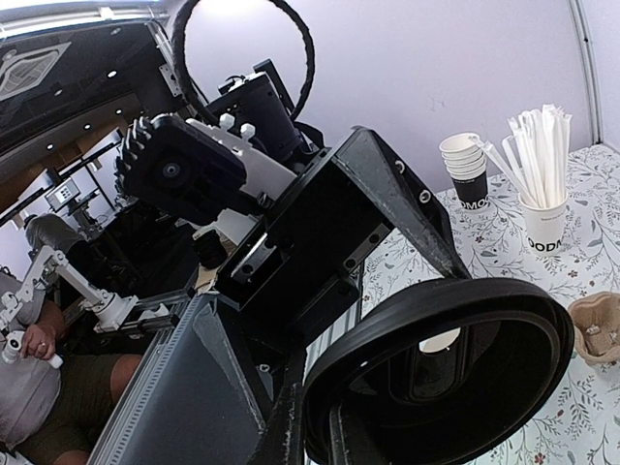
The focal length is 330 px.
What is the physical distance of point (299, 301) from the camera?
0.18m

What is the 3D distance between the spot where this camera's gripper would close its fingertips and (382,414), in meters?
0.03

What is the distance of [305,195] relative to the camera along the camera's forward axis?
0.15 meters

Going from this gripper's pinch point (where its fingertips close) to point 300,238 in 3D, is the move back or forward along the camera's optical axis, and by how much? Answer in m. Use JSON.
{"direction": "forward", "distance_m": 0.074}

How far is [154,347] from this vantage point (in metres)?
0.78

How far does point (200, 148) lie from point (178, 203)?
27 mm

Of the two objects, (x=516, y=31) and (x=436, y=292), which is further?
(x=516, y=31)

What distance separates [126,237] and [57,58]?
2.33m

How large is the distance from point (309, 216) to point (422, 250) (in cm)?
7.1

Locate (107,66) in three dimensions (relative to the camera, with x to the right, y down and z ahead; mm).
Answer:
(-2964, -2376, 3750)

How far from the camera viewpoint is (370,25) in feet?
2.17

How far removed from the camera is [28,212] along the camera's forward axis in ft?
8.19

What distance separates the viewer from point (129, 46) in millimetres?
3583

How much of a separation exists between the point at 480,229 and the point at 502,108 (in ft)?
1.15

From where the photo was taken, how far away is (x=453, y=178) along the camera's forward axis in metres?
0.64

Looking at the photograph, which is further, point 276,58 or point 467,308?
point 276,58

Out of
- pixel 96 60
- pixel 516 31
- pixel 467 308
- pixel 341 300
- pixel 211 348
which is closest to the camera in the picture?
pixel 467 308

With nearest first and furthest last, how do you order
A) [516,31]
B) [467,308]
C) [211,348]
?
[467,308], [211,348], [516,31]

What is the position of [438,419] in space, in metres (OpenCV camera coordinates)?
(0.050, 0.075, 0.109)

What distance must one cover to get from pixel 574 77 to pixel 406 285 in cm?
71.6

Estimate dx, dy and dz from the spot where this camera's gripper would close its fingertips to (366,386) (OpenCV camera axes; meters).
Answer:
(0.016, -0.003, 0.002)

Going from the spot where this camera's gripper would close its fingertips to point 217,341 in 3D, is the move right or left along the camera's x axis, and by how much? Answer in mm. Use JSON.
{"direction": "left", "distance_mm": 46}

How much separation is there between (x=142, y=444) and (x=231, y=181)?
2.103ft

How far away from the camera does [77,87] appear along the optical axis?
375.3cm

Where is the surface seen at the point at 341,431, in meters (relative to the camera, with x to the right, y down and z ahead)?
(0.007, 0.047, 0.067)

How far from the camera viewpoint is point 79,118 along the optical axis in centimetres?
389.1

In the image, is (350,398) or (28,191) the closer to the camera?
(350,398)
